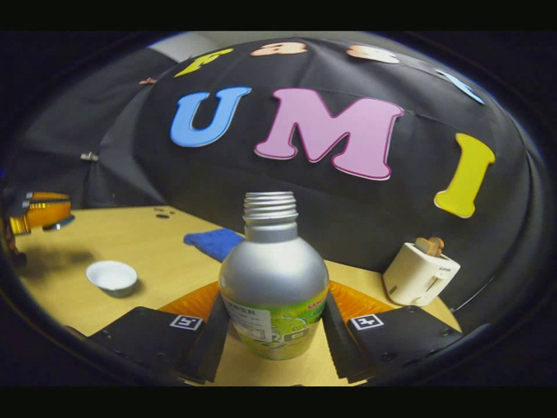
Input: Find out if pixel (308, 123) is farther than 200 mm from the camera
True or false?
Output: True.
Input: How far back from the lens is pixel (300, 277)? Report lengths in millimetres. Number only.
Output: 86
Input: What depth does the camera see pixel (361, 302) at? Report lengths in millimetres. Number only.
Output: 89
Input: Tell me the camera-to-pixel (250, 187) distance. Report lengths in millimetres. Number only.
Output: 496
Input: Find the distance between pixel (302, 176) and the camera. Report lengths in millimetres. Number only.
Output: 443
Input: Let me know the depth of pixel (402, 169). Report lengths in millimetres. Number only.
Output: 353
